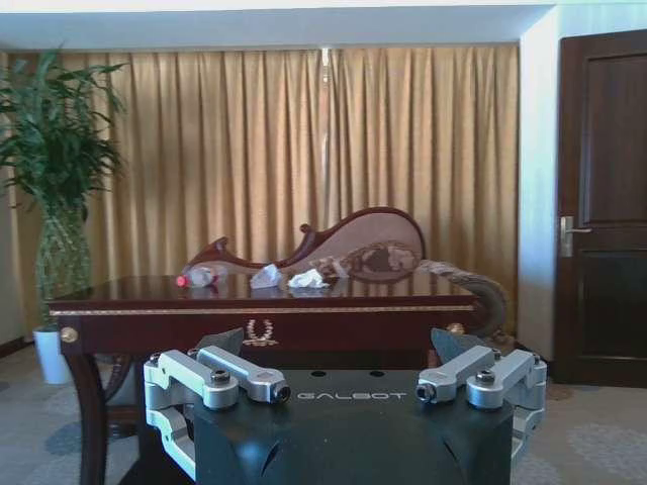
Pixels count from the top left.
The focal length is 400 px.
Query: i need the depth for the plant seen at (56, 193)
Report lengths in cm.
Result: 249.8 centimeters
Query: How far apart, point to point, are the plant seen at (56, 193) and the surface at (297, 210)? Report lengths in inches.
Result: 65.5 inches
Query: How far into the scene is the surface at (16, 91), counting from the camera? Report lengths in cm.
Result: 235.5 centimeters
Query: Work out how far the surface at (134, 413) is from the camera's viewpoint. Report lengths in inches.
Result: 71.3 inches
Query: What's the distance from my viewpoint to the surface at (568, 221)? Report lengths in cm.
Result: 230.5 centimeters
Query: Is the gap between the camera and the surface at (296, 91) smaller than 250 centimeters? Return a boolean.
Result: false
